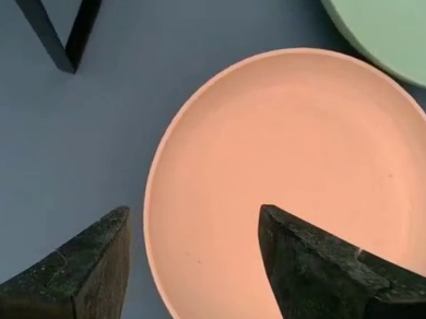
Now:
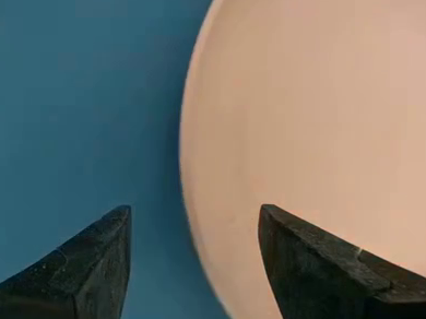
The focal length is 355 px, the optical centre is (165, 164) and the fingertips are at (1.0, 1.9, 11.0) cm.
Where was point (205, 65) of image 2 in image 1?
[168, 160]
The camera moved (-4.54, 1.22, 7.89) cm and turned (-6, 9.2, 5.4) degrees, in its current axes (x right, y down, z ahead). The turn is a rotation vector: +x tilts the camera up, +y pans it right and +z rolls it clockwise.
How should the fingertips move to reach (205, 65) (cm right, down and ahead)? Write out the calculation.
Same point in image 1: (168, 160)
Lens distortion: small
Corrected for the turn = (168, 160) rotated by (6, -9.2, -5.4) degrees = (108, 125)
Parallax in x = 108 - 205 = -97 px
Pixels from centre = 108 - 165 = -57 px
Depth = (focal length * move right - pixels from centre * move ahead) / parallax = (355 * (-4.54) - (-57) * 7.89) / (-97) = (-1611.7 - (-449.73)) / (-97) = -1161.97 / (-97) = 12.0 cm
Right of the camera = (x - centre x) * depth / focal length = (205 - 165) * 12.0 / 355 = 1.4 cm
Down from the camera = (y - centre y) * depth / focal length = (65 - 164) * 12.0 / 355 = -3.3 cm
Offset = (right, down, depth) - fingertips = (1.4, -3.3, 12.0) - (1.0, 1.9, 11.0) = (0.4, -5.2, 1.0) cm
If I closed now, would that point be between the fingertips? no
